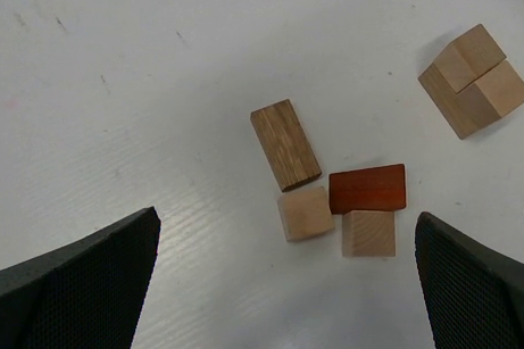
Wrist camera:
the tan cube at pixel (307, 218) observed depth	287 millimeters
the reddish-brown block at pixel (369, 188) from gripper fingertips	161 millimeters
